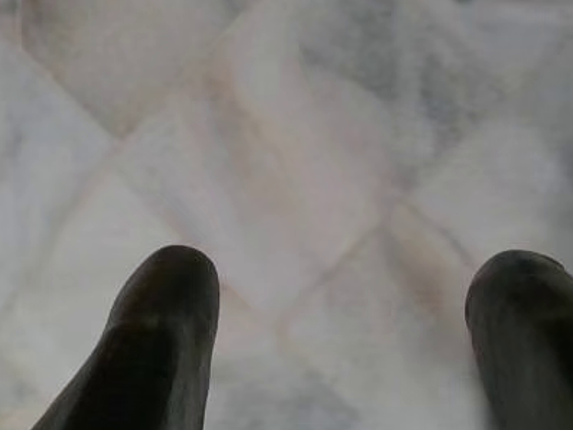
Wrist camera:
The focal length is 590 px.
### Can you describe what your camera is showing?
Two dark, rounded gripper fingers reach in from the bottom of the view over a blurry, pale marble-like floor in white, grey and light brown tones.

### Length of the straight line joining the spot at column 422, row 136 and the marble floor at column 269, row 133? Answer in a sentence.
I'd say 16.9 centimetres.

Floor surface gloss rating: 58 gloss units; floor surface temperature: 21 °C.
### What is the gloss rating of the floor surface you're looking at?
The floor's gloss rating is 58 gloss units.

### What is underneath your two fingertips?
A pale, marbled surface with a pattern of angled lines is beneath them.

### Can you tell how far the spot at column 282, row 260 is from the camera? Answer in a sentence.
The depth is 65.0 centimetres.

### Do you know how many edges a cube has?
Twelve edges

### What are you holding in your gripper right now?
I'm not holding anything; there is just an empty gap between my fingers.

